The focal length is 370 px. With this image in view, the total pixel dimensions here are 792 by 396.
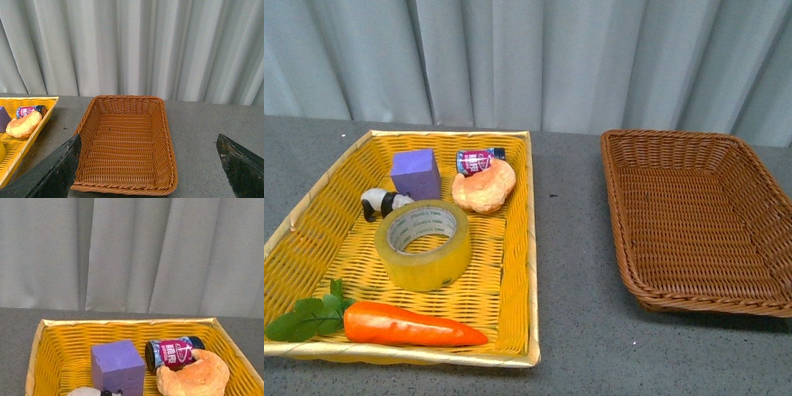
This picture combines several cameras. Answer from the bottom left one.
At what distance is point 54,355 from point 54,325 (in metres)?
0.05

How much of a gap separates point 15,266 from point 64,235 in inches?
4.52

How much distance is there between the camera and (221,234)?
26.78 inches

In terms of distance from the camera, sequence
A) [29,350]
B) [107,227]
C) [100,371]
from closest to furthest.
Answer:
[100,371]
[29,350]
[107,227]

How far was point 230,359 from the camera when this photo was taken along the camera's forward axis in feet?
1.69

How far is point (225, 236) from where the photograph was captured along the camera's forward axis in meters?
0.68

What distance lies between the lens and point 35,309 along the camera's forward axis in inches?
27.58

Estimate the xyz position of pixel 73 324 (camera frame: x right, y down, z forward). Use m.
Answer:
(-0.089, 0.041, 0.553)

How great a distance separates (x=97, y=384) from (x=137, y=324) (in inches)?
5.13

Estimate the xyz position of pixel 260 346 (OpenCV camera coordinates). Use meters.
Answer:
(0.225, 0.088, 0.661)

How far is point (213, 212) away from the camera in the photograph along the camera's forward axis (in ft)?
2.11

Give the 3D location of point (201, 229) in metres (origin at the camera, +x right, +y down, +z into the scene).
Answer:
(0.116, -0.112, 0.653)

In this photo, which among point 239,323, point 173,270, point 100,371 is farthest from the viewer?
point 239,323

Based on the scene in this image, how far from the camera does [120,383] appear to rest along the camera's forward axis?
1.510 feet

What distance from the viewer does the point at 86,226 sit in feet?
2.14

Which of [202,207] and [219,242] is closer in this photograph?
[202,207]

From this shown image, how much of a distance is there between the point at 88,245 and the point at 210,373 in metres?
0.32

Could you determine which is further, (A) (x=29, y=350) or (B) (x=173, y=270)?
(B) (x=173, y=270)

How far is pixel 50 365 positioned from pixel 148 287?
0.908 feet

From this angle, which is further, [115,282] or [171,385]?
[115,282]

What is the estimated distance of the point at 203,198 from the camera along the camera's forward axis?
2.062 feet

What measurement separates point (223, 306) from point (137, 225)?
9.54 inches

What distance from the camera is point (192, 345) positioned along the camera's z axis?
1.757 feet
